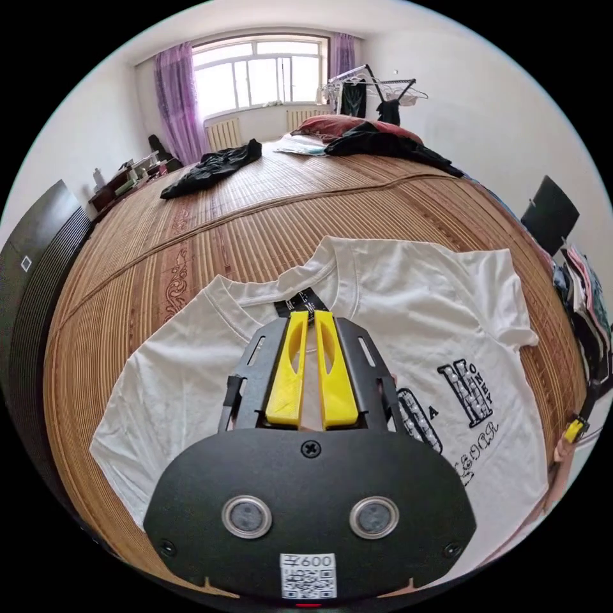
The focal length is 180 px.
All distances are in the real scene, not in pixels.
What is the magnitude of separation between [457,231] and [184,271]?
918 millimetres

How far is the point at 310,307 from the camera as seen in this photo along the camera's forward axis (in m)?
0.35

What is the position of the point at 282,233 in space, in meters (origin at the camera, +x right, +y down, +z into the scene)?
(-0.078, -0.225, 0.478)

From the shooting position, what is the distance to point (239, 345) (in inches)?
12.70

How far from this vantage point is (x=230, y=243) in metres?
0.47

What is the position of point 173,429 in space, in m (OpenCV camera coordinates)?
(-0.259, 0.220, 0.239)

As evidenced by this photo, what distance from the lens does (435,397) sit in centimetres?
27.5

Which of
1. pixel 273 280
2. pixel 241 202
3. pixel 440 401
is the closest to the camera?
pixel 440 401

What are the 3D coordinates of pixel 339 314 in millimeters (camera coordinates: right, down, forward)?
(56, 2, 346)

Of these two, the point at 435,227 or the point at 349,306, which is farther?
the point at 435,227

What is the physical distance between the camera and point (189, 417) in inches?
10.04

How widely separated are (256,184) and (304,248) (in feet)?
1.74

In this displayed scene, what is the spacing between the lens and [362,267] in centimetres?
40.0

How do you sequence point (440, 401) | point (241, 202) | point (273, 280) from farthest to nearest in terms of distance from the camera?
point (241, 202) → point (273, 280) → point (440, 401)

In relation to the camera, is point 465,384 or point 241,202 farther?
point 241,202

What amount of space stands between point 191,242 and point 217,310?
1.057 feet

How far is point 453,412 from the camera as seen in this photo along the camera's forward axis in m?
0.26

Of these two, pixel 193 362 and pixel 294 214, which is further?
pixel 294 214

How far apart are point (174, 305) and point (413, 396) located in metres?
0.56

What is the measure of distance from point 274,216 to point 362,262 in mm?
325

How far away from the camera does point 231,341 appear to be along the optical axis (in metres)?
0.33

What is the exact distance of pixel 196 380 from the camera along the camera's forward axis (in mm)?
286

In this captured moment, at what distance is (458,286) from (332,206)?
0.46 m
